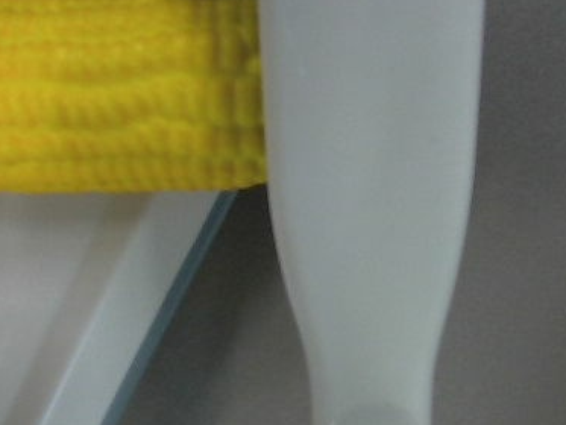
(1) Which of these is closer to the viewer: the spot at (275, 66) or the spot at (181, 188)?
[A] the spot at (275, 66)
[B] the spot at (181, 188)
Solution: A
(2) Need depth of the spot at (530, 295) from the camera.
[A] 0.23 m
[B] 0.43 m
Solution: A
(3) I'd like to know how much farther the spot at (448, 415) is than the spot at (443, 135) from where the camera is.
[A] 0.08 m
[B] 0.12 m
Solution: B
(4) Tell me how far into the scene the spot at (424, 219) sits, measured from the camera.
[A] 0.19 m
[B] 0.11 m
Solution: B
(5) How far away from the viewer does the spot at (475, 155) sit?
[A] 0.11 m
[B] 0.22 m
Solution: B
